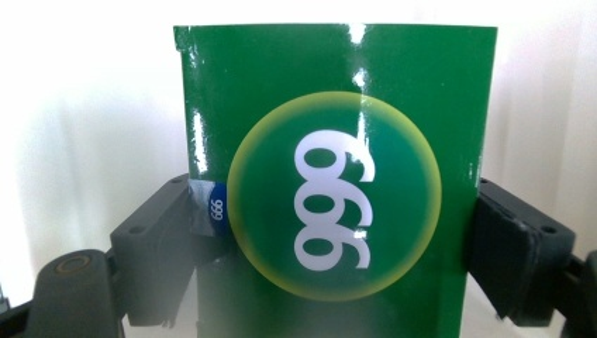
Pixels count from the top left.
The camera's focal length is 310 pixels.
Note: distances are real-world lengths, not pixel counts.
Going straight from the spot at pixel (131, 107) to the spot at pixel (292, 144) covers 18.0 centimeters.
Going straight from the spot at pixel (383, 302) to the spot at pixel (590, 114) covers 20.2 centimeters.
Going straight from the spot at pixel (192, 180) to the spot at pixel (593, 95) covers 23.7 centimeters.
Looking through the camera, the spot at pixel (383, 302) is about 8.1 centimeters away.
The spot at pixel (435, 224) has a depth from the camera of 7.8 centimeters.
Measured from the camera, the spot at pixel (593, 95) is 18.5 centimeters away.
